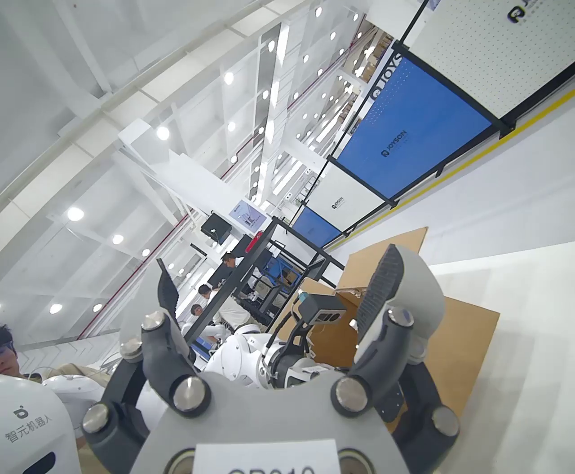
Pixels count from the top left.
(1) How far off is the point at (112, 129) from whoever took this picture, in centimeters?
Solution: 281.7 cm.
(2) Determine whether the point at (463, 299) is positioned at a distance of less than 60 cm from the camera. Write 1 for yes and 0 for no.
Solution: 1
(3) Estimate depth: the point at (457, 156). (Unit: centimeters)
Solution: 224.4 cm.
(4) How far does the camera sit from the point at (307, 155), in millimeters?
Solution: 5704 mm.
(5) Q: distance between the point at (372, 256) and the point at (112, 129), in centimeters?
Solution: 368.0 cm.
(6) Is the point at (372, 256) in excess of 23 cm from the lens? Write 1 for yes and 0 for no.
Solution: 1
